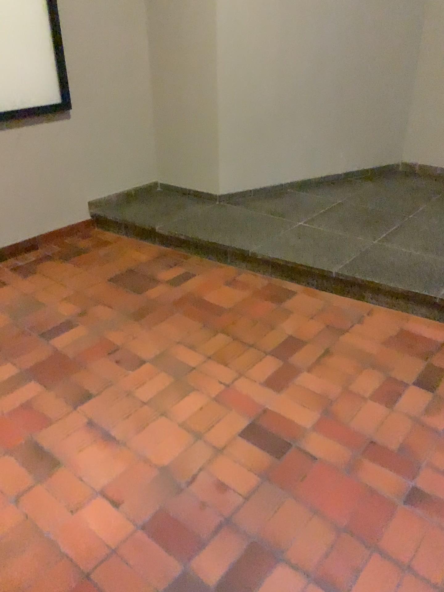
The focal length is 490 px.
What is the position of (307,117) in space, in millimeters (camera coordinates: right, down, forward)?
(687, -1363, 3900)

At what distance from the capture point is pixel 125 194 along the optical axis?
3.91 meters

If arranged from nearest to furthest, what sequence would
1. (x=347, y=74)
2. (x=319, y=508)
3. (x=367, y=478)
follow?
(x=319, y=508) → (x=367, y=478) → (x=347, y=74)

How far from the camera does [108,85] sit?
3506 millimetres

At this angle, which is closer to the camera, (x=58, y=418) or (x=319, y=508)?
(x=319, y=508)

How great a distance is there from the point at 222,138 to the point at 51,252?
1482mm

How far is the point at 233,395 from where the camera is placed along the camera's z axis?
211cm

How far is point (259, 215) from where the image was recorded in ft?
11.7

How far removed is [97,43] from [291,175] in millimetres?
1761

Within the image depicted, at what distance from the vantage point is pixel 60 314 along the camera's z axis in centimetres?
268

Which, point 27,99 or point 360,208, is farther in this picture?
point 360,208

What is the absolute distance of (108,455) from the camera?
5.94 feet

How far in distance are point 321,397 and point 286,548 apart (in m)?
0.71

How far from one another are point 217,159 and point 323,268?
1.38 m

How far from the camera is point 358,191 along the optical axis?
3986 millimetres

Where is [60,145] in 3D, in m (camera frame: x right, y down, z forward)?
(-1.10, -0.98, 3.36)

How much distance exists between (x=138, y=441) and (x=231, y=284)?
1.29 metres

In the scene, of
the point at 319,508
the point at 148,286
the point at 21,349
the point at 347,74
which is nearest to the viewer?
the point at 319,508

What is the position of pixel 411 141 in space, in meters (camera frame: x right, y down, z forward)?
(1.71, -1.33, 4.40)

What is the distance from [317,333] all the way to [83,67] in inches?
93.2

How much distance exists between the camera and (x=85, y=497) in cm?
166

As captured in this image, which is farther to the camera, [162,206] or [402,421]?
[162,206]

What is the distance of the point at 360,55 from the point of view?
388 centimetres
